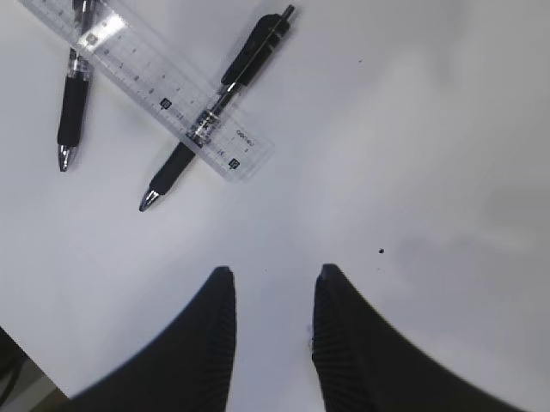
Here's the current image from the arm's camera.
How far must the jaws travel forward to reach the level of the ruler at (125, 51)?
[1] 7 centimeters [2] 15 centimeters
2
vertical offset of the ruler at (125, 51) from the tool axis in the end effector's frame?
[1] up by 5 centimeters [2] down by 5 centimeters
1
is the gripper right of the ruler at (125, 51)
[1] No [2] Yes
2
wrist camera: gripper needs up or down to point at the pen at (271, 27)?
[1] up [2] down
1
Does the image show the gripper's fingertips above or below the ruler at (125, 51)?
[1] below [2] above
1
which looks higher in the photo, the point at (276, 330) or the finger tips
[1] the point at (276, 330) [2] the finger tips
2
